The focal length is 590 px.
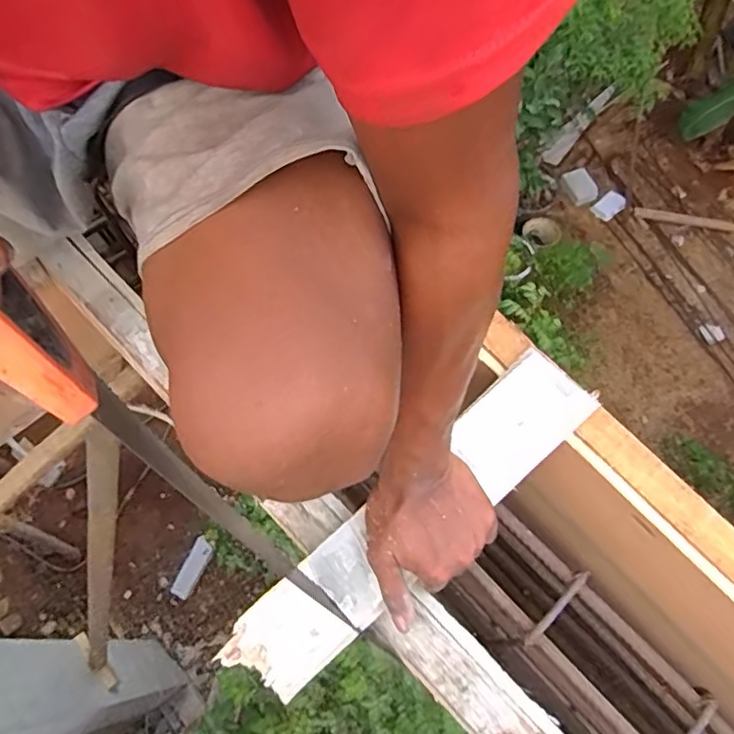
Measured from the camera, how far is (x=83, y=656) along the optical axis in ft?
7.51

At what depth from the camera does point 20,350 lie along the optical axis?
296 millimetres

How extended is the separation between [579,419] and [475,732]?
0.29 metres

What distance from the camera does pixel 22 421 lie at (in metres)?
0.91

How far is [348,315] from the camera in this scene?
0.908 feet

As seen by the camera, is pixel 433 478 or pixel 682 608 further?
pixel 682 608

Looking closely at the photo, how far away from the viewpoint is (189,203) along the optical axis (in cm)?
31.2

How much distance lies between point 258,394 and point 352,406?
43 millimetres

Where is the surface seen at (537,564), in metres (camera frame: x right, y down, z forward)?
(0.186, 0.216, 0.649)

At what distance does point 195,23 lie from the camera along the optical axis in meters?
0.25

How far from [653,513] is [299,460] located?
0.39m

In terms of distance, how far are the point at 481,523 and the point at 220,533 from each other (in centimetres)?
184.2

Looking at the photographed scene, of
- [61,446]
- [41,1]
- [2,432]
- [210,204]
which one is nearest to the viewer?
[41,1]

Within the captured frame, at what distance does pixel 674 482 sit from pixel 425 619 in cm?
25.5

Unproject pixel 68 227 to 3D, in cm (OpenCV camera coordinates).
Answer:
(-24.8, -11.6, 49.4)

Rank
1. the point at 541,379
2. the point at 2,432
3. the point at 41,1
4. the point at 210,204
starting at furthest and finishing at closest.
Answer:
the point at 2,432 > the point at 541,379 > the point at 210,204 > the point at 41,1

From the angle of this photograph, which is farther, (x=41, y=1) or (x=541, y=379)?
(x=541, y=379)

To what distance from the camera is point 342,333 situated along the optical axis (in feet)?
0.89

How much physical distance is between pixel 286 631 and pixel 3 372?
1.087ft

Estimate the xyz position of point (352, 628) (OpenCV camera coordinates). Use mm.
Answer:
(-13, 222, 505)

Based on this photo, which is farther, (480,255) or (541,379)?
(541,379)

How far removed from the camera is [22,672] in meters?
1.72

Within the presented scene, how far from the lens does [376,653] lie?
4.681 feet
